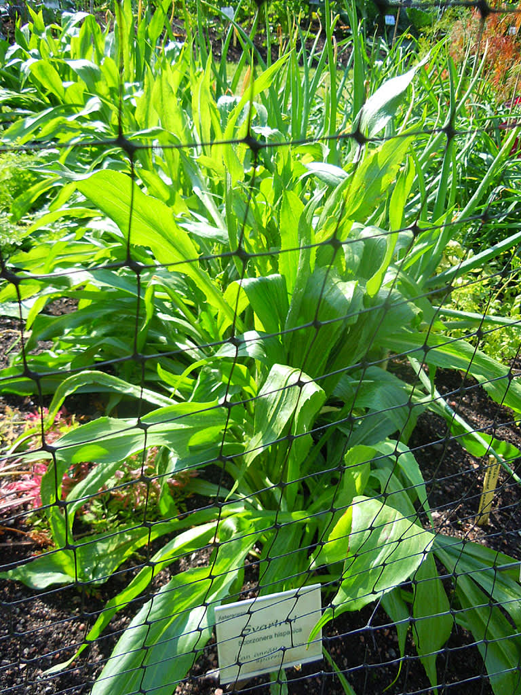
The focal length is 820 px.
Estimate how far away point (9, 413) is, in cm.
106.9
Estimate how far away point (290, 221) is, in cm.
88.7
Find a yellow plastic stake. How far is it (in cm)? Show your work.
Location: (488, 491)
Edges: (481, 525), (494, 457)
Size in pixels = √((494 - 481)² + (525 - 457)²) = 69 px
True size ≈ 8.4 cm
Distance from the camera = focal length × true size / size in pixels = 820 × 8.4 / 69 = 99.8 cm
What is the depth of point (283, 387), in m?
0.818
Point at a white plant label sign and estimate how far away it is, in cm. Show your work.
Location: (268, 632)
Edges: (218, 655), (321, 609)
Size in pixels = √((321 - 218)² + (655 - 609)²) = 113 px
True size ≈ 11.3 cm
Distance from the camera = focal length × true size / size in pixels = 820 × 11.3 / 113 = 82.0 cm
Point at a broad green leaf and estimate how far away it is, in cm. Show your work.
Location: (145, 578)
Edges: (47, 672), (216, 521)
Size in pixels = √((216 - 47)² + (672 - 521)²) = 227 px
True size ≈ 23.6 cm
Distance from the camera = focal length × true size / size in pixels = 820 × 23.6 / 227 = 85.3 cm
